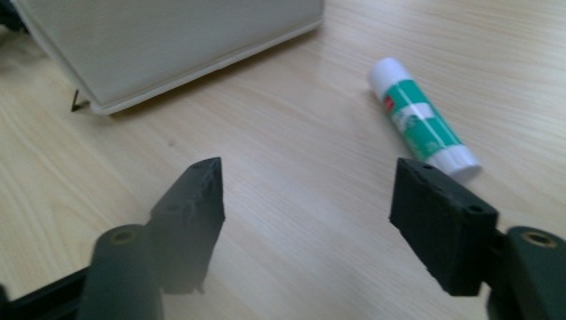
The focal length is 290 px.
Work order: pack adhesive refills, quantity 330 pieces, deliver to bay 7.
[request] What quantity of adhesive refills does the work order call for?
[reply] The work order calls for 330 pieces.
[request] If I drew a straight line from point (x=541, y=114) to the glue stick near (x=422, y=120), how long would it be?
[reply] I get 10.1 cm.
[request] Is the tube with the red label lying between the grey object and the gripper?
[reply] The label on the tube is mostly green, not red, and the tube lies off to the right.
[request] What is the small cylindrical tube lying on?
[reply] A light wooden surface
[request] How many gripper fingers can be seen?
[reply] Two gripper fingers can be seen.
[request] please estimate depth for the glue stick near (x=422, y=120)
[reply] It's roughly 17.1 cm from the lens.
